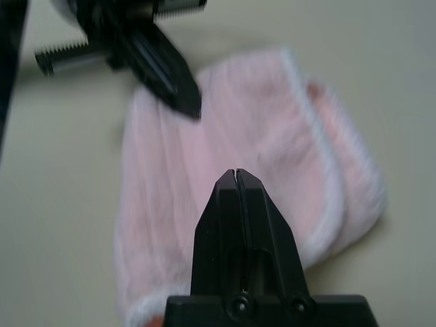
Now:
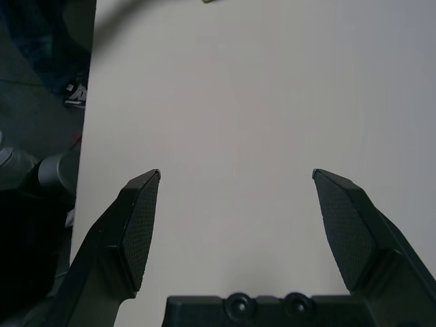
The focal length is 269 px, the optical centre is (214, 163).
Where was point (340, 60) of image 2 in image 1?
[346, 31]
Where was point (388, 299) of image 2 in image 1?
on the gripper
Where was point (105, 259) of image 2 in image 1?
on the gripper
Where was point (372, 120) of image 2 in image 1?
[409, 101]
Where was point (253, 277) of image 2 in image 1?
out of view
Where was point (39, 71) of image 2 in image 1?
out of view
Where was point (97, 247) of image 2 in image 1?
on the gripper
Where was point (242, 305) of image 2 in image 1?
on the gripper
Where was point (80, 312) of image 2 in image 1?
on the gripper
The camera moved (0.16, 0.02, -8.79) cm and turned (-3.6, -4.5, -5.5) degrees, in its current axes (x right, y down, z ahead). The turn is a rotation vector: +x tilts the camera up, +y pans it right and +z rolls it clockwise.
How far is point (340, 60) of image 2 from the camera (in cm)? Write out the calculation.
Same point in image 1: (346, 31)
Lens distortion: small
Without the rotation = (346, 31) rotated by (3.6, 4.5, 5.5) degrees = (392, 18)
Disparity in x = 392 − 340 = 52 px
Pixels from centre = 392 − 214 = 178 px
Depth = (focal length × move right − pixels from centre × move ahead) ÷ disparity = (269 × 0.16 − 178 × (-8.79)) ÷ 52 = (43.04 − (-1564.62)) ÷ 52 = 1607.66 ÷ 52 = 30.9 cm
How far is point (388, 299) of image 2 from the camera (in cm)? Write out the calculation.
Same point in image 1: it moves with the camera, so can't triangulate
Depth by eye ≈ 7.6 cm
